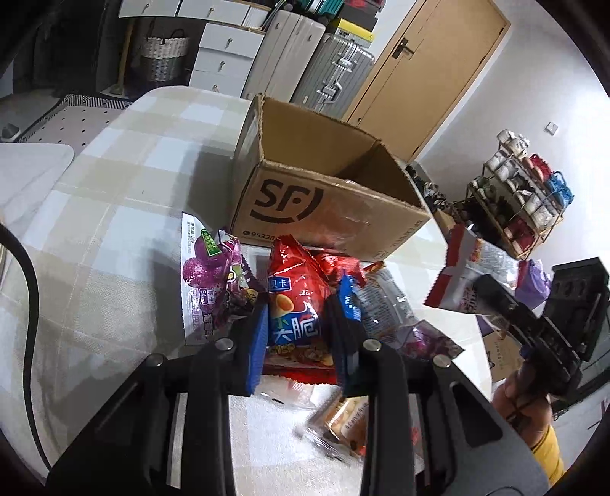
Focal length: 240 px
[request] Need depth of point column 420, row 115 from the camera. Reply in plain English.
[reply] In camera coordinates, point column 420, row 115 has a depth of 206.0 cm.
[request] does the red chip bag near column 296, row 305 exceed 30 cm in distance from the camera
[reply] Nope
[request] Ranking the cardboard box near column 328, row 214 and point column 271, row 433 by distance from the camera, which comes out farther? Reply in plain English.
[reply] Out of the cardboard box near column 328, row 214 and point column 271, row 433, the one further from the camera is the cardboard box near column 328, row 214.
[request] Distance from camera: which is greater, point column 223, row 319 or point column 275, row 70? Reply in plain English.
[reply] When point column 223, row 319 and point column 275, row 70 are compared by camera distance, the farther is point column 275, row 70.
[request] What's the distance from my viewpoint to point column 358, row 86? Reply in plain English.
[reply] Point column 358, row 86 has a depth from the camera of 126.7 cm.
